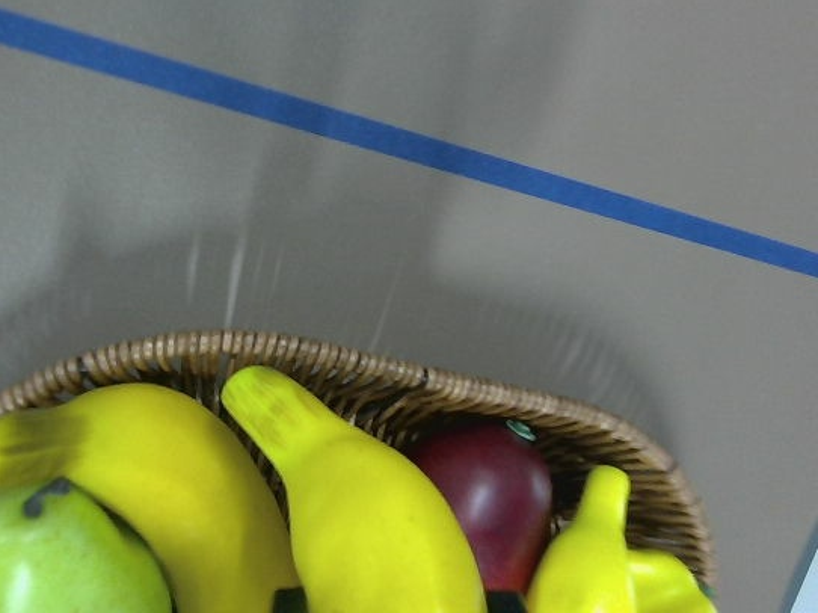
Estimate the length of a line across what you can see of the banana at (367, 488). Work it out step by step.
Actual span ≈ 3.0 cm
Endpoints: (290, 521), (415, 468)
Span in the image = √((415 − 290)² + (521 − 468)²) = 136 px
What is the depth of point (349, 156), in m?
0.251
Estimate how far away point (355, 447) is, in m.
0.162
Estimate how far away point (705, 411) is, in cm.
31.4
